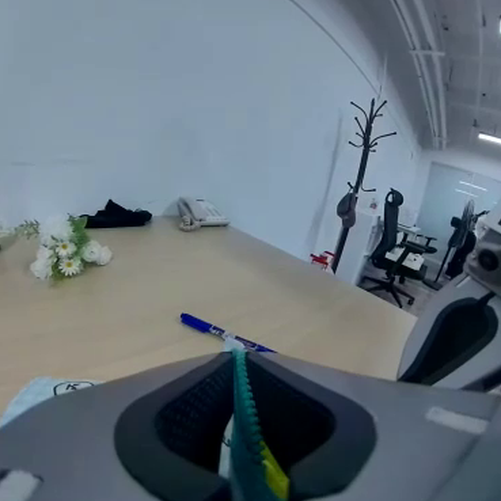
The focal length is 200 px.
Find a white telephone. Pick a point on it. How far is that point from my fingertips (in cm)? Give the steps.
Where the fingertips would meet: pixel (258, 350), depth ≈ 11.0 cm
White telephone: pixel (197, 212), depth ≈ 75.3 cm
Ahead = object depth - fingertip depth = 75.3 - 11.0 = 64.3 cm
Right of the fingertips ≈ -18.4 cm
Down from the fingertips ≈ -22.1 cm
Straight-line distance = √(ahead² + right² + down²) = √(64.3² + (-18.4)² + (-22.1)²) = 70.4 cm
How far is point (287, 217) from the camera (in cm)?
139.1
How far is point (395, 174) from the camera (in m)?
2.595
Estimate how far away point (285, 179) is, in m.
1.251
